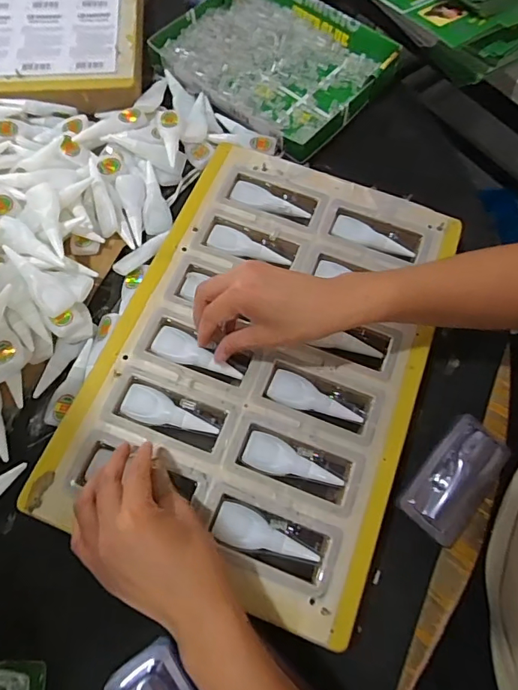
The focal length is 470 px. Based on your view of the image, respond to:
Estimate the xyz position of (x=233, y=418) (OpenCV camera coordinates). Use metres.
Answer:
(-0.022, 0.063, 0.406)

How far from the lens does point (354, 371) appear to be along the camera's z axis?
42.8 centimetres

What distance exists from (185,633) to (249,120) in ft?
1.714

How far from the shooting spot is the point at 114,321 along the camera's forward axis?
18.03 inches

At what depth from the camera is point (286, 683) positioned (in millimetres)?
299

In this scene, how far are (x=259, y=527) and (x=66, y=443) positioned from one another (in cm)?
17.5

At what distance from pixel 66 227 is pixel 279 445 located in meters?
0.301

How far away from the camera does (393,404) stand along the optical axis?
419 mm

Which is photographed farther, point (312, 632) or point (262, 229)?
point (262, 229)

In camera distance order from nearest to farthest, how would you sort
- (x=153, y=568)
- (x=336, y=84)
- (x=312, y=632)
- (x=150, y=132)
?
1. (x=153, y=568)
2. (x=312, y=632)
3. (x=150, y=132)
4. (x=336, y=84)

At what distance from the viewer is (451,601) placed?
1.331 feet

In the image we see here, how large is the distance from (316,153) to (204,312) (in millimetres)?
289

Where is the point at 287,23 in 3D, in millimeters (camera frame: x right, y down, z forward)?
(39, -437, 645)

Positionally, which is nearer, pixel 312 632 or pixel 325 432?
pixel 312 632

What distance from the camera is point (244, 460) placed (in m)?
0.403

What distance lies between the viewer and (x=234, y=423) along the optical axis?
1.328ft

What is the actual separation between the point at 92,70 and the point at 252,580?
0.575m

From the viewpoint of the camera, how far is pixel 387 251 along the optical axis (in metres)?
0.485

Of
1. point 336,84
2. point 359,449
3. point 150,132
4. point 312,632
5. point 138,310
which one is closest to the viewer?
point 312,632

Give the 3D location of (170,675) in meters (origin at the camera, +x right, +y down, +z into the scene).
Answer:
(-0.065, 0.245, 0.350)

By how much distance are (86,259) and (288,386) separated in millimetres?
254

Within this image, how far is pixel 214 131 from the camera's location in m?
0.565

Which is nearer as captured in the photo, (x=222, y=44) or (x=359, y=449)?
(x=359, y=449)
